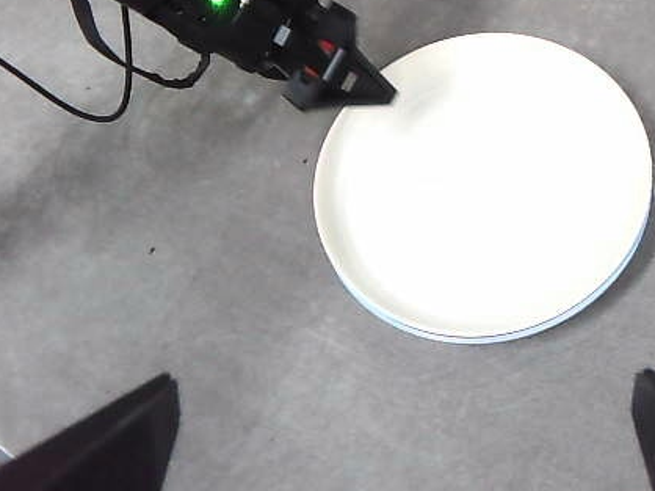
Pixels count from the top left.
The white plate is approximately twenty-one centimetres in width.
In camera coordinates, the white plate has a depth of forty-five centimetres.
